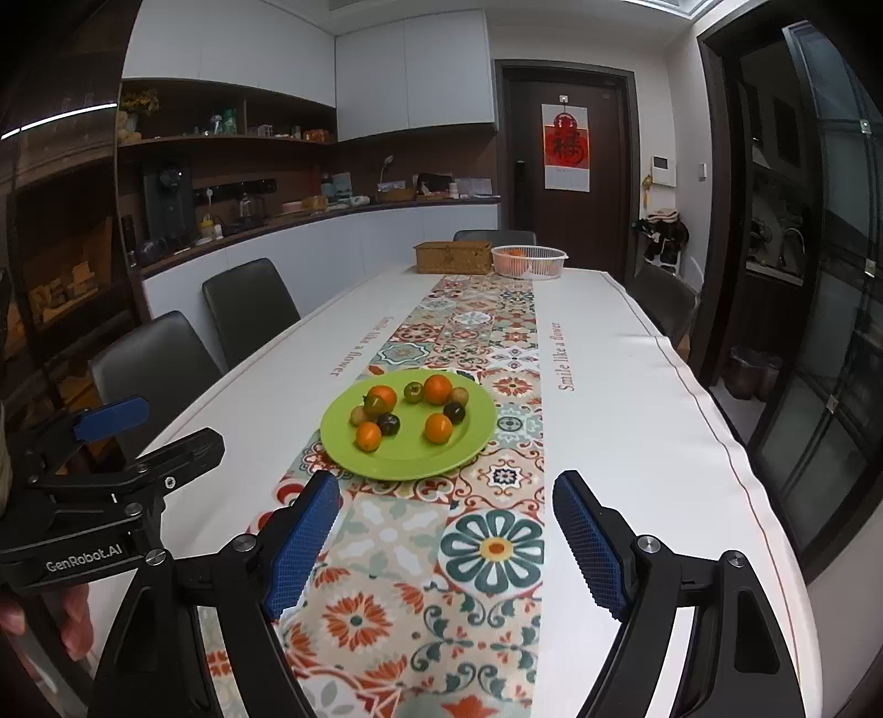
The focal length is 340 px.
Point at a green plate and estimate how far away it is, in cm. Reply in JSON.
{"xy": [403, 457], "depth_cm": 37.2}
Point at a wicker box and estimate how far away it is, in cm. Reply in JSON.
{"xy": [436, 258], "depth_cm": 111.6}
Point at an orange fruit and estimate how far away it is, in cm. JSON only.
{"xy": [436, 387], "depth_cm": 44.0}
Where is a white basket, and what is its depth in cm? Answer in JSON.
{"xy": [541, 263], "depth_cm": 101.9}
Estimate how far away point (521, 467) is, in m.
0.356
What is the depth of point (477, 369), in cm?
54.7
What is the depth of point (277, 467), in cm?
36.7
